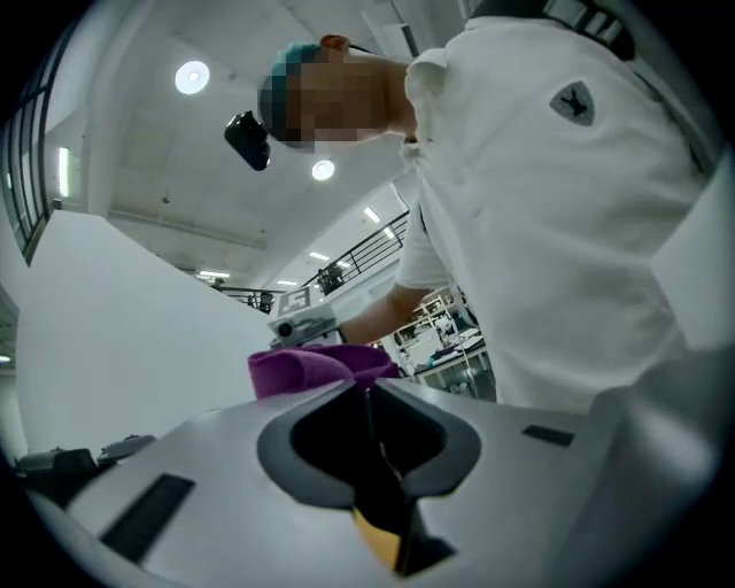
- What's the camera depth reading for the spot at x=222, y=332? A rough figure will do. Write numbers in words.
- one hundred ninety-three centimetres
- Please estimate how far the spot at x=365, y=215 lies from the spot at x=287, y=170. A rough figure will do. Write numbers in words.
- two hundred ninety-nine centimetres
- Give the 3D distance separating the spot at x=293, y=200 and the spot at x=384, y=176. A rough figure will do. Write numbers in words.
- two hundred seventy-five centimetres
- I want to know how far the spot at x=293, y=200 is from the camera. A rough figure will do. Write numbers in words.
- four hundred sixty-seven centimetres
